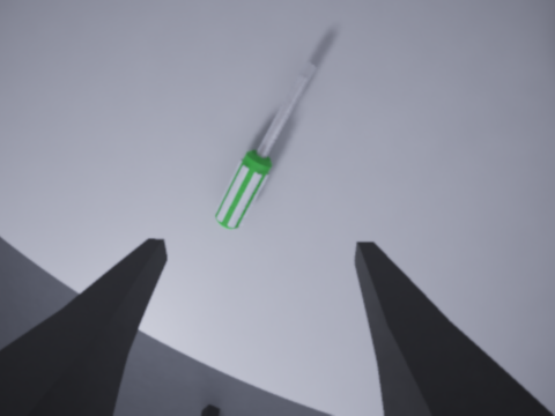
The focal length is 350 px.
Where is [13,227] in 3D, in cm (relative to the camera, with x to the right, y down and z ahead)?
(-28.5, 2.0, 30.1)

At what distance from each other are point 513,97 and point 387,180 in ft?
0.423

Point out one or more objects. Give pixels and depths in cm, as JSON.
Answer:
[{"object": "screwdriver", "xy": [257, 162], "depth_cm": 23.9}]

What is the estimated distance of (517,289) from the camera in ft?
1.006

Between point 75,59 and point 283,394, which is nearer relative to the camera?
point 75,59

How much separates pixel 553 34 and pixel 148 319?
18.48 inches

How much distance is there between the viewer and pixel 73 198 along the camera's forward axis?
11.12 inches

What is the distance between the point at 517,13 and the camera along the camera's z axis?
19.6cm

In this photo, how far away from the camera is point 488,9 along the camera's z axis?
0.653 feet

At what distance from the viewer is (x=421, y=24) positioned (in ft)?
0.691

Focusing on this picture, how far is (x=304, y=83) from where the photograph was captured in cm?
22.1

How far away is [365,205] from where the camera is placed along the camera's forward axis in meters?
0.273

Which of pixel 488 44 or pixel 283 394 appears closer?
pixel 488 44

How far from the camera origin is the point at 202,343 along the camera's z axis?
0.351 metres

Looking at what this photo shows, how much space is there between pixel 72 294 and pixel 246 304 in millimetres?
1175

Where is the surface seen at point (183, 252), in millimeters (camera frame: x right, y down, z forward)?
(-84, 39, 300)

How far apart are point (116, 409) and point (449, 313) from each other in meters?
1.886
